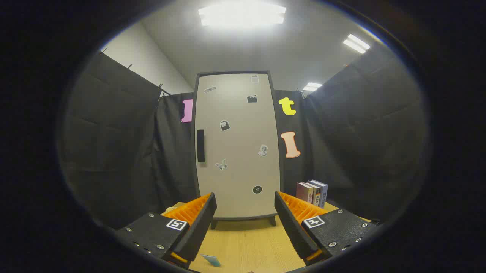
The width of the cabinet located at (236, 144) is 35 cm.
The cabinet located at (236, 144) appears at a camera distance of 51 cm.
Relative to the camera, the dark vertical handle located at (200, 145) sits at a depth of 49 cm.
